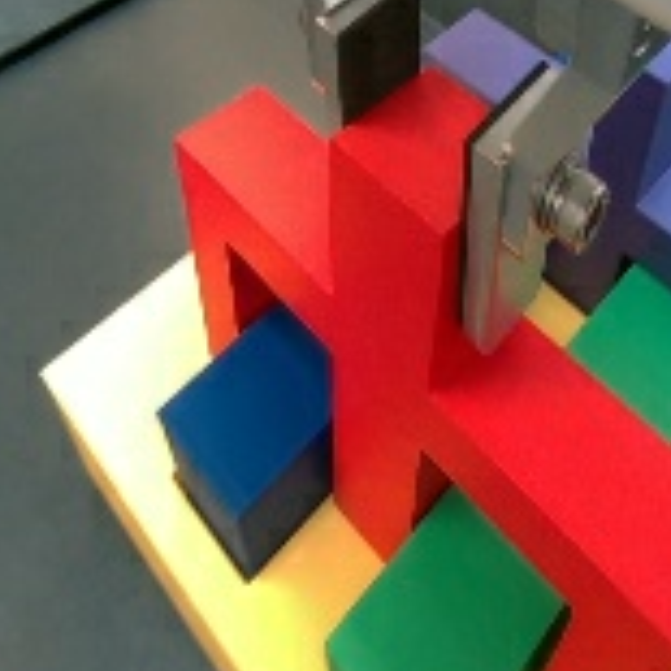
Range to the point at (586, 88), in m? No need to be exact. The depth is 0.10 m.
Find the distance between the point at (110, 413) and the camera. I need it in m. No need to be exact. Looks like 0.23 m.
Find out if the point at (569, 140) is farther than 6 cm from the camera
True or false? True.
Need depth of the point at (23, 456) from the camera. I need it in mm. Maybe 288 mm.
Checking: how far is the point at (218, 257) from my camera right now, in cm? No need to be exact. The point at (218, 257) sits about 20 cm away.
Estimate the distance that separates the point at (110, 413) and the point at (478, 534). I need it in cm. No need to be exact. Around 13 cm, point to point.
